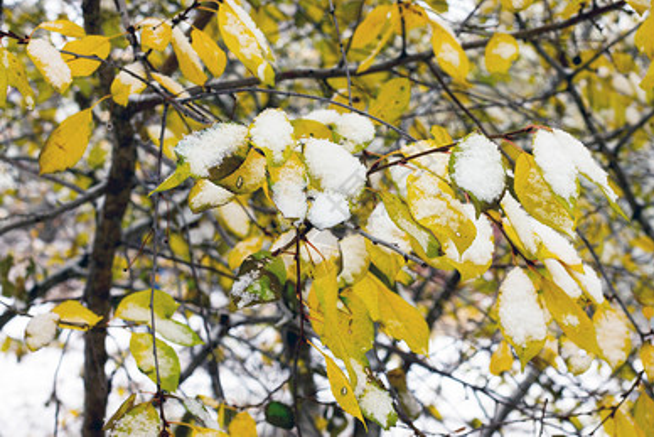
Length of the straight line joining the yellow leaf located at (245, 39) and the white snow patch located at (567, 164)?
A. 23.2 cm B. 42.4 cm C. 142.3 cm D. 77.7 cm
=> A.
Compute the norm of the vector from the snow clump located at (211, 147) to the green leaf located at (149, 360).
A. 18.7 cm B. 4.2 cm C. 8.9 cm D. 39.3 cm
=> A.
Please compute the straight-line distance between the snow on leaf located at (521, 314) and the point at (482, 252).
A. 2.6 cm B. 5.3 cm C. 1.3 cm
=> B.
Is the white snow patch located at (567, 164) or is the yellow leaf located at (245, 39) the farther one from the camera?
A. the white snow patch B. the yellow leaf
=> B.
Estimate the real-world distance between the point at (459, 157) and the point at (420, 203).
A. 3.6 cm B. 6.5 cm C. 11.9 cm
=> A.
Guess how far the point at (491, 169) is from the lens.
A. 92.7 cm B. 47.5 cm
=> B.
So how far away from us is the snow clump located at (211, 147) in this picture?
A. 23.8 cm B. 5.8 cm C. 48.2 cm D. 11.7 cm
=> C.
Given 20 cm, is the point at (420, 203) nearer the camera than that?
A. No B. Yes
=> A.
